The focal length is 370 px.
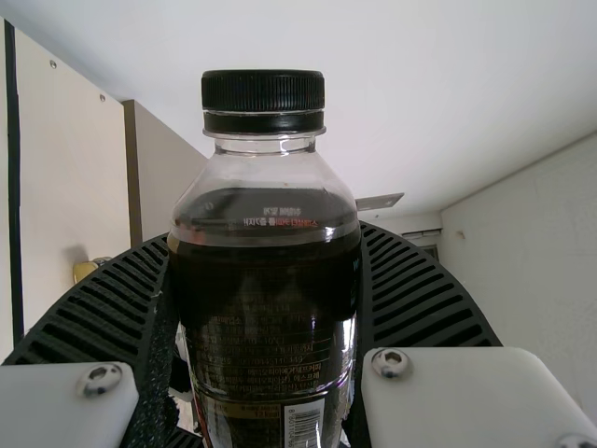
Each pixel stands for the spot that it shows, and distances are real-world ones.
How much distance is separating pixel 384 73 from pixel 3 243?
794mm

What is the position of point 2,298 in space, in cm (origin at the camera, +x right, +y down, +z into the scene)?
(-39.9, 10.8, 48.4)

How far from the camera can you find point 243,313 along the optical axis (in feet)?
0.32

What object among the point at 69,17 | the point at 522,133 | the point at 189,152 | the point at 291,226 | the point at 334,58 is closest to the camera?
the point at 291,226

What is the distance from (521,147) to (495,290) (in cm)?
104.1

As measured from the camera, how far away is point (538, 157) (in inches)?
67.22

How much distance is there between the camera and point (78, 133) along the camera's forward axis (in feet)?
2.18

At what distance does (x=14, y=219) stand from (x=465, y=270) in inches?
100.80

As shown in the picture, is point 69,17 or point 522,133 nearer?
point 69,17

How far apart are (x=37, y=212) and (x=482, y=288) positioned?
2.43 meters

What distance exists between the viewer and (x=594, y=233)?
156.9 cm

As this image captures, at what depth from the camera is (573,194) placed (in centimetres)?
167.6

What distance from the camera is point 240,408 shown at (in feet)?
0.35

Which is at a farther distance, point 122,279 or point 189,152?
point 189,152

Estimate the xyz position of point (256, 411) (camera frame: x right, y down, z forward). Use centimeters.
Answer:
(-1.2, 5.7, 10.7)

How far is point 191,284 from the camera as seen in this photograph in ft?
0.33

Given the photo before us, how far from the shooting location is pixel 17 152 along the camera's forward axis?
536 mm

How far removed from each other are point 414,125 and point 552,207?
1.12 m

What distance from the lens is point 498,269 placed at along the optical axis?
85.55 inches

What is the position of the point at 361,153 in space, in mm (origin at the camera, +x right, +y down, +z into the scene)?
(226, -232, 1310)

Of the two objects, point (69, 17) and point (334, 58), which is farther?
point (334, 58)

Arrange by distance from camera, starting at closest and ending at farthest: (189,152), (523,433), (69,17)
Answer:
(523,433) → (69,17) → (189,152)
